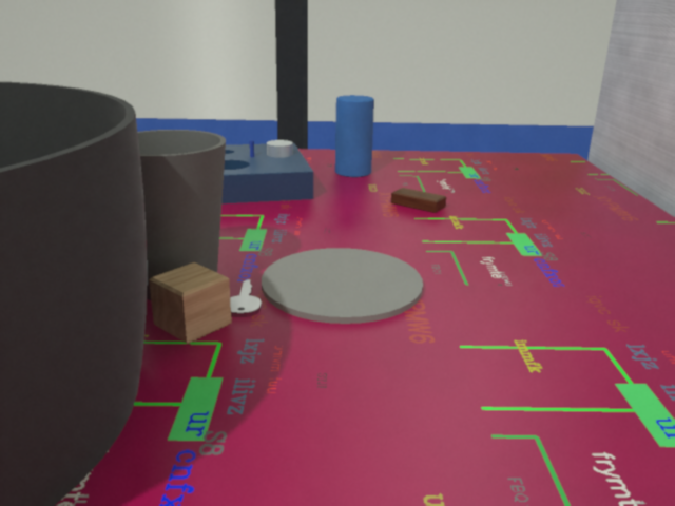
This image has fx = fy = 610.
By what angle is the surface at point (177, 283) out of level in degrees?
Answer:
1°.
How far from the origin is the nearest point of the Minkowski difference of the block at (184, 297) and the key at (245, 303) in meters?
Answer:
0.006 metres.
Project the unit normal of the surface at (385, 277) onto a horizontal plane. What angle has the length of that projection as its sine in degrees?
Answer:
0°.
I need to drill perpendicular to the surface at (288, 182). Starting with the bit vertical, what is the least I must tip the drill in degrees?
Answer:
90°.
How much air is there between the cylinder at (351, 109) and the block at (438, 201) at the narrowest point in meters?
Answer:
0.077 metres.
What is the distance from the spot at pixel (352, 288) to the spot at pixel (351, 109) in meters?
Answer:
0.272 metres.
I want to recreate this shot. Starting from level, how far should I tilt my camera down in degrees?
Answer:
23°.
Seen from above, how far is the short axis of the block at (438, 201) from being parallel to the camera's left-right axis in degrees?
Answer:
56°.
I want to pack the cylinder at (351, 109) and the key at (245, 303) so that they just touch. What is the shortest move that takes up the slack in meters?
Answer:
0.261 metres.
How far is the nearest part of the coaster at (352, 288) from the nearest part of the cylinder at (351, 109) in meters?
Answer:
0.200 metres.
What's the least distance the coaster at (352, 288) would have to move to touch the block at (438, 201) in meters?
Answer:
0.112 metres.
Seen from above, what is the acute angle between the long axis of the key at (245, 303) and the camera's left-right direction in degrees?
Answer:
89°.
